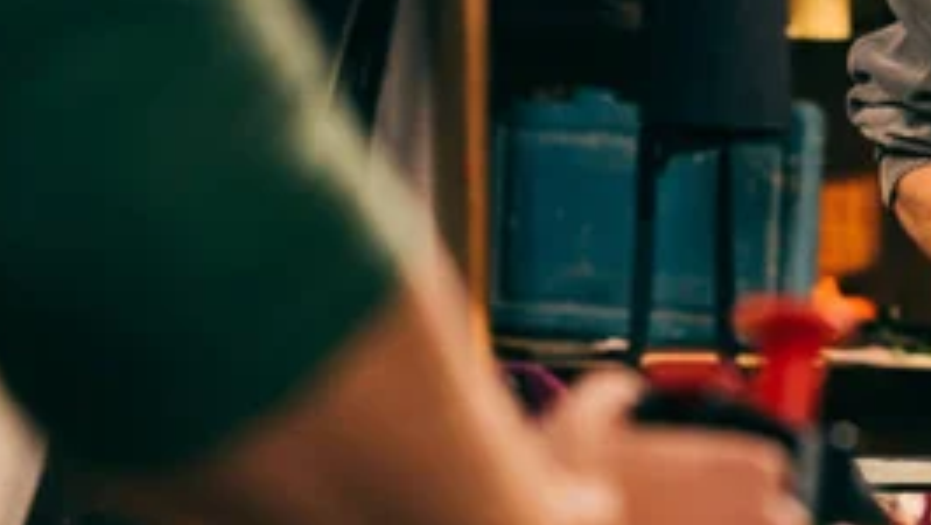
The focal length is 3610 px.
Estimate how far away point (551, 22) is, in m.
2.847
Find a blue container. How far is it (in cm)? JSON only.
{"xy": [596, 222], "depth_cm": 288.8}
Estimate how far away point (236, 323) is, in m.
0.934
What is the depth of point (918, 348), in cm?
302.1
